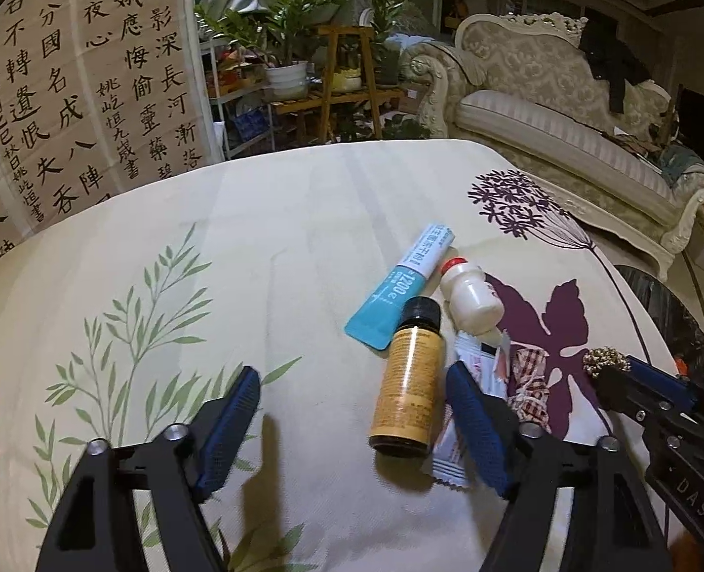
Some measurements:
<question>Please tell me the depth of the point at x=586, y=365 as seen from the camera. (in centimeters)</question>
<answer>Approximately 13.0 centimetres</answer>
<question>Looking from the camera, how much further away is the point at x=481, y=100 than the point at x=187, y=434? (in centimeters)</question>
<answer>Approximately 109.0 centimetres</answer>
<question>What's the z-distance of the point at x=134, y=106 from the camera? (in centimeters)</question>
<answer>Approximately 53.8 centimetres</answer>
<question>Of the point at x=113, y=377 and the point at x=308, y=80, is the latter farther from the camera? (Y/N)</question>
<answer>Y</answer>
